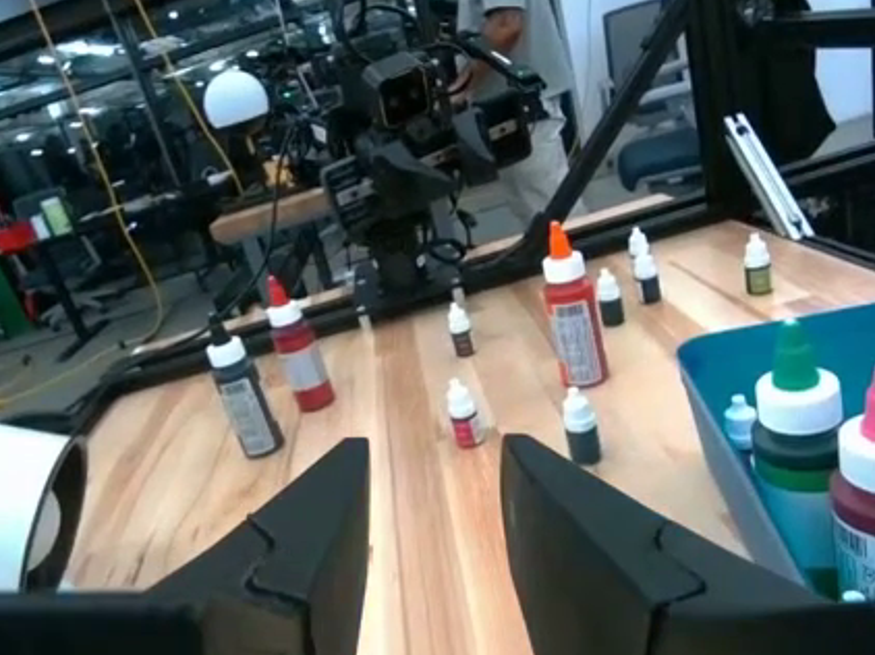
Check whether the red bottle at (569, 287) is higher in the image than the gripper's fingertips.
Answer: yes
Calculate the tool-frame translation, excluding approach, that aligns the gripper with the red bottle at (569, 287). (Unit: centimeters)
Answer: right by 12 / down by 6
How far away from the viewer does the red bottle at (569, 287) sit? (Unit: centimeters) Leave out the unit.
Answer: 46
